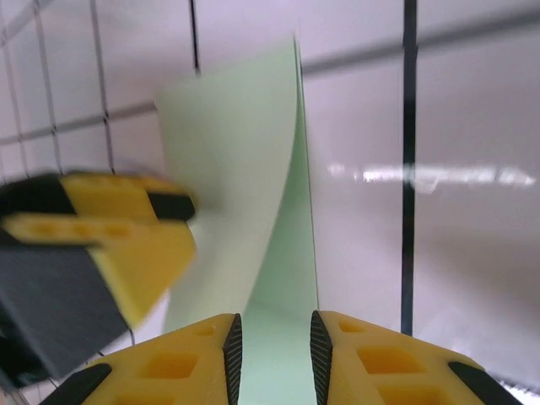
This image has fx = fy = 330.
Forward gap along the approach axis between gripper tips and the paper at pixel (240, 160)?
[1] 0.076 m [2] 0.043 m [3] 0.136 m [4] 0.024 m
1
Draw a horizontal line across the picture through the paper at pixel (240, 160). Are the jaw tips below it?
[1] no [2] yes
2
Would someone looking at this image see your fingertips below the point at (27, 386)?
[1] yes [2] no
2
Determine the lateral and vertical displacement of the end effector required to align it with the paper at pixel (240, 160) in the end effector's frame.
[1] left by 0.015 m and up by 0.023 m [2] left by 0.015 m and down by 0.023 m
1
